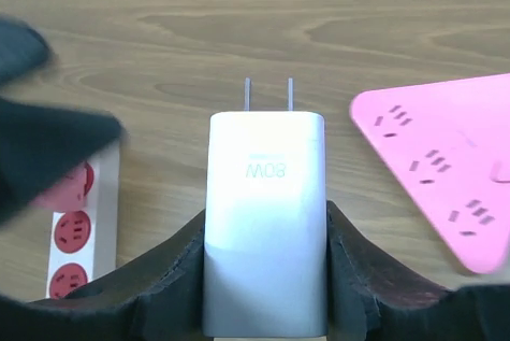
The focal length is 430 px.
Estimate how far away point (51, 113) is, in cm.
19.5
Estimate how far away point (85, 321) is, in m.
0.046
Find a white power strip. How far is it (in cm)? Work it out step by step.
Position in the image: (83, 233)
Edges: (52, 218), (116, 223)
Apparent size = sqrt((116 - 52)^2 + (223 - 218)^2) = 64 px
Real size ≈ 5.3 cm
Distance from the camera = focal length * real size / apparent size = 430 * 5.3 / 64 = 35.6 cm
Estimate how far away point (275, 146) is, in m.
0.109
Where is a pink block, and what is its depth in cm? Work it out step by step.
Position in the image: (462, 142)
Edges: (453, 81), (476, 272)
Apparent size = sqrt((476 - 453)^2 + (272 - 81)^2) = 192 px
Real size ≈ 12.6 cm
Distance from the camera = focal length * real size / apparent size = 430 * 12.6 / 192 = 28.2 cm
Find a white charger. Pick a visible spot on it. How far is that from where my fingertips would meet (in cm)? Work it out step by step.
Where the fingertips would meet: at (271, 212), depth ≈ 14.9 cm
White charger: at (266, 199), depth ≈ 10.6 cm
Ahead = object depth - fingertip depth = 10.6 - 14.9 = -4.3 cm
Right of the fingertips ≈ 0.0 cm
Down from the fingertips ≈ -0.9 cm
Distance = sqrt(ahead^2 + right^2 + down^2) = sqrt((-4.3)^2 + 0.0^2 + (-0.9)^2) = 4.4 cm
